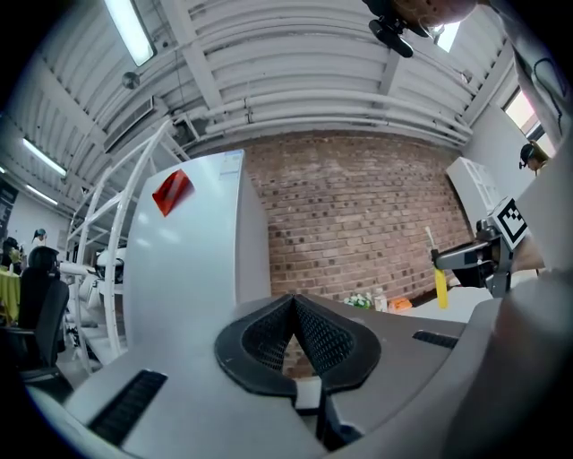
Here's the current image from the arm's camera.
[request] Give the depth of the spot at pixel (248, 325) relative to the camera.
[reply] 6.0 centimetres.
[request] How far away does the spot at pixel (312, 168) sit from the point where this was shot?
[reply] 112.6 centimetres.
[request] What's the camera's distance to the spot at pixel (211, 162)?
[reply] 41.7 centimetres.
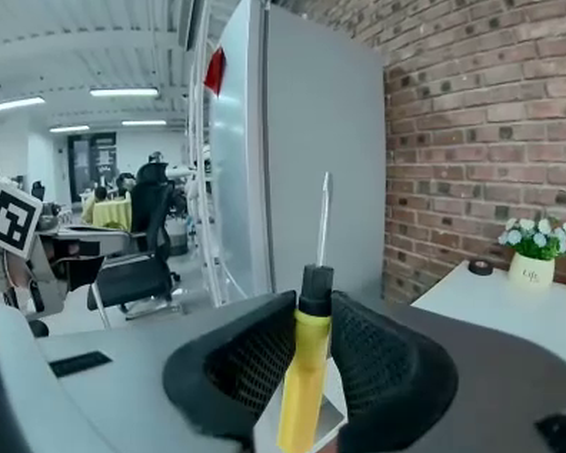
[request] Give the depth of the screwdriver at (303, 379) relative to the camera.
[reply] 11.5 centimetres.
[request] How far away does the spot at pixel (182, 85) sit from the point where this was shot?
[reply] 369.1 centimetres.
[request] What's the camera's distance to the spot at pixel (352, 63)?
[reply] 55.8 centimetres.
